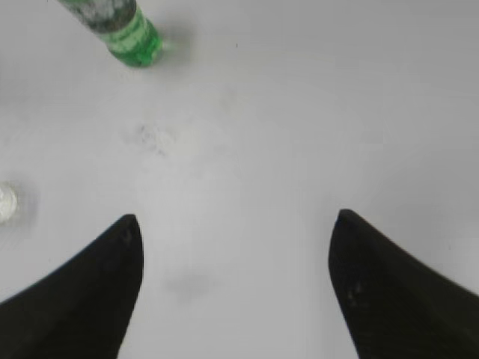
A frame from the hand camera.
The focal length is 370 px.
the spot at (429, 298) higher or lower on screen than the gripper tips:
lower
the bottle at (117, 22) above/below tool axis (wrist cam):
0.052 metres up
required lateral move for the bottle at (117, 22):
left
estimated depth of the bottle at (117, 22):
0.358 metres
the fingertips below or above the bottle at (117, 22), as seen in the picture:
below
